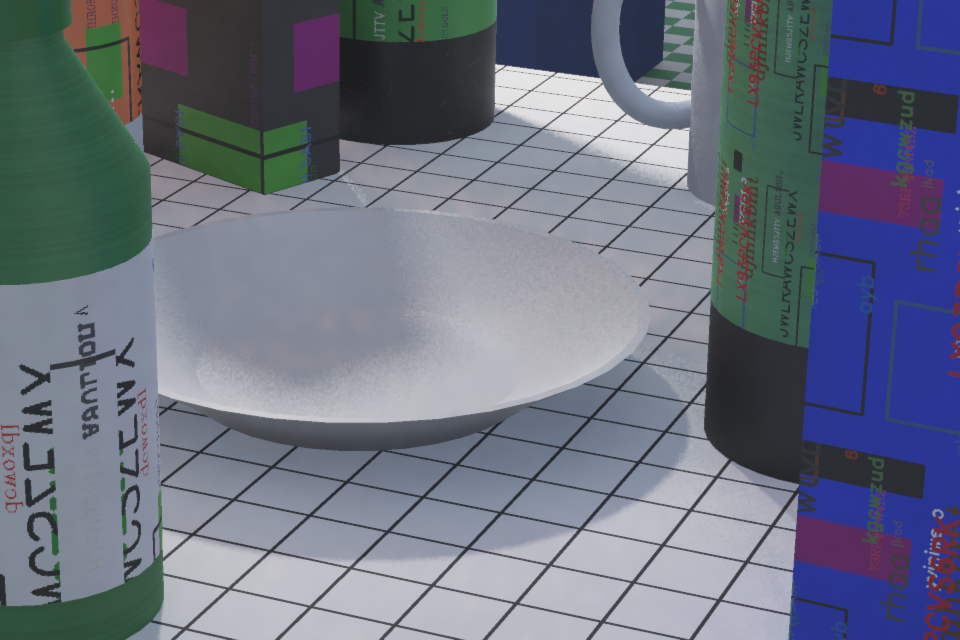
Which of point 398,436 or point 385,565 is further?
point 398,436

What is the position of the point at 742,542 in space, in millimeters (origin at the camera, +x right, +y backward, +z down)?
(68, -667, 58)

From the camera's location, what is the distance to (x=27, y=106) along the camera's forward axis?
56.7 cm

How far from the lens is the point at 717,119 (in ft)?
2.95

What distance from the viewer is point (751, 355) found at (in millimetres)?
697

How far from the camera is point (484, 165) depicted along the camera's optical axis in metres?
0.95

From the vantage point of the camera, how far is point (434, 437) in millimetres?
711

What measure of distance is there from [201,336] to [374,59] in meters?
0.21

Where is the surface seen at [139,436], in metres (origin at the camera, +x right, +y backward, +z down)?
(-0.079, -0.601, 0.027)

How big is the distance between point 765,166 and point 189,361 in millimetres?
188

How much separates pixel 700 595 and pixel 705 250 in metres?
0.25

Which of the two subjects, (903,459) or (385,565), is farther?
(385,565)

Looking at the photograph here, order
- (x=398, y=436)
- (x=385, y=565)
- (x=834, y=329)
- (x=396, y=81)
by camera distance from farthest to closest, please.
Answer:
(x=396, y=81) → (x=398, y=436) → (x=385, y=565) → (x=834, y=329)

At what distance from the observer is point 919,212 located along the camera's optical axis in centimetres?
54.6

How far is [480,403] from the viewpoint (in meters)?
0.74

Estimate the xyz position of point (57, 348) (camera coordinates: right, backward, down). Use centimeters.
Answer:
(-9.4, -57.6, 0.6)

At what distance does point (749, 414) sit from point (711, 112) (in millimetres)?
221

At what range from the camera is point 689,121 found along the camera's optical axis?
92.2 centimetres

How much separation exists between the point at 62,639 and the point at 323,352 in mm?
186

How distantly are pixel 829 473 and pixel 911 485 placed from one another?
0.02 m

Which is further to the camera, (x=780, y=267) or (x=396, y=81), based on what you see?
(x=396, y=81)

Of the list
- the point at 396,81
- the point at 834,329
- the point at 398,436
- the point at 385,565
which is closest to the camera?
the point at 834,329

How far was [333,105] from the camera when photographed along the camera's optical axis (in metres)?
0.93
